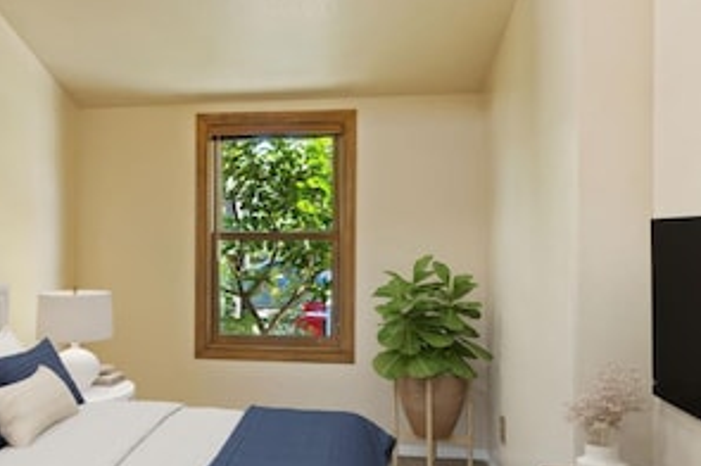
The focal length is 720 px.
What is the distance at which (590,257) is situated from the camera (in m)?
2.89

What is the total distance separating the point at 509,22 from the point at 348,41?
0.88 m

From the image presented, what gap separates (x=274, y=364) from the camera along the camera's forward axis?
16.3 ft

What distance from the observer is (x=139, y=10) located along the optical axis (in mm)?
3885

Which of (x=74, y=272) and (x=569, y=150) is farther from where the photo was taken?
(x=74, y=272)

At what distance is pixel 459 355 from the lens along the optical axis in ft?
14.7

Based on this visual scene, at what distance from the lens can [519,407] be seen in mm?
3915

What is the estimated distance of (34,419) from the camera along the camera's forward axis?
2.60 m

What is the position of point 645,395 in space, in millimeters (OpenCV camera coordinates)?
(1048, 602, 2847)

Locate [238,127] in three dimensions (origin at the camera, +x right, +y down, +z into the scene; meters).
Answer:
(-0.82, -0.75, 5.06)

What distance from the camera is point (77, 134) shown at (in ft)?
16.3

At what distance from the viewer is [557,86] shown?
10.4 ft

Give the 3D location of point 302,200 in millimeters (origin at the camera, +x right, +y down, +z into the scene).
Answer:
(-368, -226, 5156)

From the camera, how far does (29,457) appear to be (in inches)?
91.8

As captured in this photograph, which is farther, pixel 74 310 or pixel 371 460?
pixel 74 310

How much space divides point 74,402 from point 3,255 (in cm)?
124

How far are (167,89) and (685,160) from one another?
324 cm

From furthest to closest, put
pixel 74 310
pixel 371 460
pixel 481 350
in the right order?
pixel 481 350
pixel 74 310
pixel 371 460

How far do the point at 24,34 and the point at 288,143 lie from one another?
193cm

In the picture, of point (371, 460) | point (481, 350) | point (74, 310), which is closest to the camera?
point (371, 460)

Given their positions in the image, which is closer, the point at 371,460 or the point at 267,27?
the point at 371,460

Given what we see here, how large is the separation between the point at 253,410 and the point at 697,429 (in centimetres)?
166

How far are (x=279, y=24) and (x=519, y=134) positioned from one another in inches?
56.6
